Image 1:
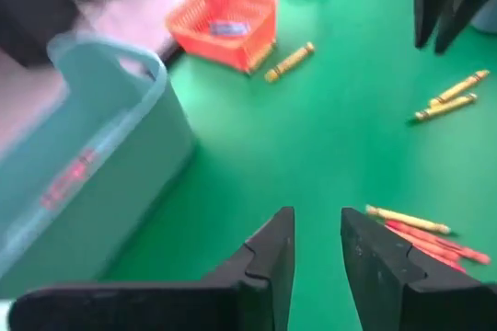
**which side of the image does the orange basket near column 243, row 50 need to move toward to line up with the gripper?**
Right.

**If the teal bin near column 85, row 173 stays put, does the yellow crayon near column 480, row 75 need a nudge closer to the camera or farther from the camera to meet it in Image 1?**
Closer.

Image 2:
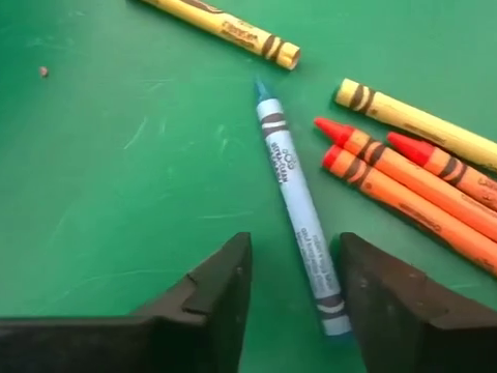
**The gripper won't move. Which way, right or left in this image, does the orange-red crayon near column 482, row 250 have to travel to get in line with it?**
Left.

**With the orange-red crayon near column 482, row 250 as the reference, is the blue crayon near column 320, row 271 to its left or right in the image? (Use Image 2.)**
Left.

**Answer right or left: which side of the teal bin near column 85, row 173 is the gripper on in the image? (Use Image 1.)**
Right.

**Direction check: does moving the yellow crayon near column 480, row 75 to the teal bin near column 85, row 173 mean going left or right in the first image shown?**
Left.

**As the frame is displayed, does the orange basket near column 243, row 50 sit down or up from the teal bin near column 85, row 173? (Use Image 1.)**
Up.

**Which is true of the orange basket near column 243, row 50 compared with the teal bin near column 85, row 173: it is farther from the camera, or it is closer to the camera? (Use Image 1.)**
Farther.

